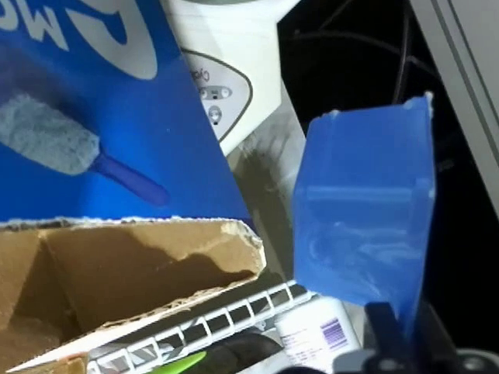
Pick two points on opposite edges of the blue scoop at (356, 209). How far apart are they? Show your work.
Actual size ≈ 4.0 cm
Edges: (292, 200), (431, 220)
Apparent size = sqrt((431 - 292)^2 + (220 - 200)^2) = 140 px
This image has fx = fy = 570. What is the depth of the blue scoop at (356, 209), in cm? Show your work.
Depth = focal length * actual size / apparent size = 570 * 4.0 / 140 = 16.3 cm
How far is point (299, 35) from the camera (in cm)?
232.4
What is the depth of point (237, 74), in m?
0.60
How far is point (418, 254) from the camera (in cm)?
15.6
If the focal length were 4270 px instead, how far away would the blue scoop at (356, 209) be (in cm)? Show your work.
Depth = focal length * actual size / apparent size = 4270 * 4.0 / 140 = 122.0 cm
